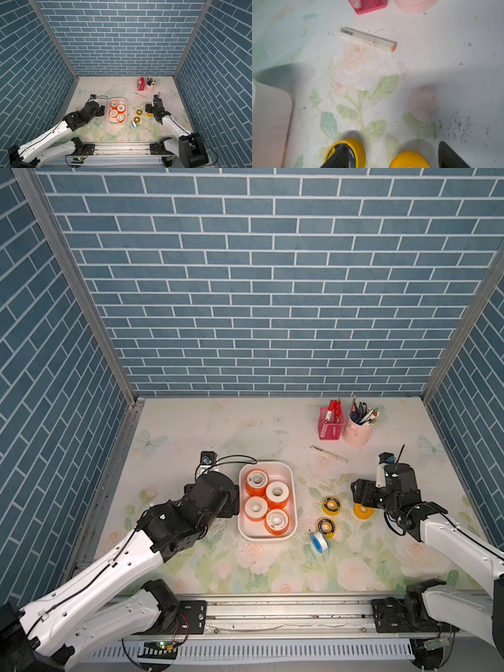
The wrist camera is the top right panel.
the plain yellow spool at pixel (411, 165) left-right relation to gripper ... Right.
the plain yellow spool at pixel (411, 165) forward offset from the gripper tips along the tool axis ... 0.7 inches.
